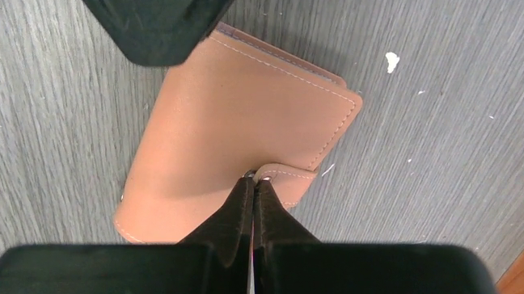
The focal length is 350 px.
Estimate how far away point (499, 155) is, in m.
0.217
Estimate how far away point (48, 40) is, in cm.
12.3
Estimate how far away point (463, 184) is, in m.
0.227
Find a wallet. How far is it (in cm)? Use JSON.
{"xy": [254, 112], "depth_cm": 13.2}
